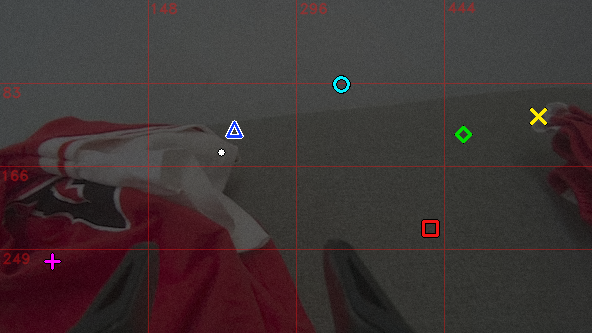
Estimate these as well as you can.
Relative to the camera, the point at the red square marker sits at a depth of 274 mm.
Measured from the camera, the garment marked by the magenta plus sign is 172 mm away.
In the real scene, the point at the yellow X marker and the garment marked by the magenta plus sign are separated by 415 mm, point to point.
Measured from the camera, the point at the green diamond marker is 384 mm away.
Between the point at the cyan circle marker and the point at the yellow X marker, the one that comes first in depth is the point at the yellow X marker.
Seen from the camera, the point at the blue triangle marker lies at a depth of 451 mm.
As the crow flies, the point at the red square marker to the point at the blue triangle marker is 248 mm.
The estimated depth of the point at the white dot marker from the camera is 292 mm.
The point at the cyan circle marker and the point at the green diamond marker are 260 mm apart.
